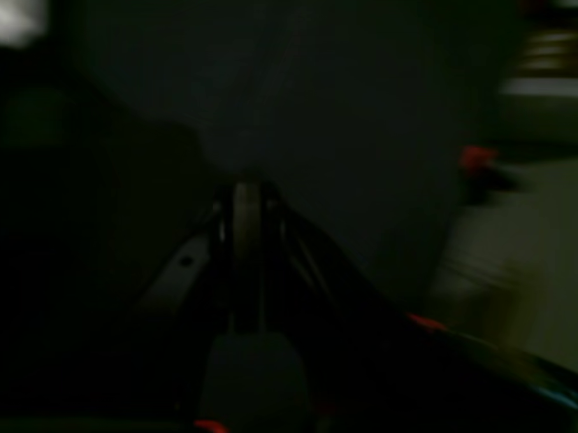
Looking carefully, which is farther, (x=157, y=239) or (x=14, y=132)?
(x=157, y=239)

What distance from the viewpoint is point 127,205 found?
0.464ft

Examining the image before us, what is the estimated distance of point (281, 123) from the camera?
0.196 m

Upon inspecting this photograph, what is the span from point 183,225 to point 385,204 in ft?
0.658

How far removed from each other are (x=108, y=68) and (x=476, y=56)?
0.368 m

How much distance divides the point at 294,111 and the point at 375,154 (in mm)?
102

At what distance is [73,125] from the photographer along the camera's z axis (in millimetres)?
119

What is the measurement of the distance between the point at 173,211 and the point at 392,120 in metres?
0.198

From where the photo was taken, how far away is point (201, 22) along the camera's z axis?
0.474 feet

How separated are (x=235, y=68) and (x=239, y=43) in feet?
0.037

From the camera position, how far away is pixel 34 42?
0.342ft

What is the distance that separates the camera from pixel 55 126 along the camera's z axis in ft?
0.376

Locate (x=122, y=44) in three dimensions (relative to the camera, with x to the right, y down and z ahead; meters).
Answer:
(-0.062, -0.064, 0.124)

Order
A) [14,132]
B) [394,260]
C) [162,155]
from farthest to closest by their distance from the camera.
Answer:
1. [394,260]
2. [162,155]
3. [14,132]

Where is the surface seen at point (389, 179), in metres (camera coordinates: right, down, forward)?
(0.084, -0.031, 0.305)

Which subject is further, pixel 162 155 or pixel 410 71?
pixel 410 71

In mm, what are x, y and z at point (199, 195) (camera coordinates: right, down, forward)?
(-44, -10, 166)

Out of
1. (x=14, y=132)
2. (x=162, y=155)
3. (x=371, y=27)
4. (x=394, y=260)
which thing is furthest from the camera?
(x=394, y=260)

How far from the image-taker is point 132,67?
129 millimetres

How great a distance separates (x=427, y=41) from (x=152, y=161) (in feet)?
0.835

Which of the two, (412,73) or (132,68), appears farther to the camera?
(412,73)

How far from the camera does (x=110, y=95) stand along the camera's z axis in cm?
12.5

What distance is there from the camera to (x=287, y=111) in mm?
196
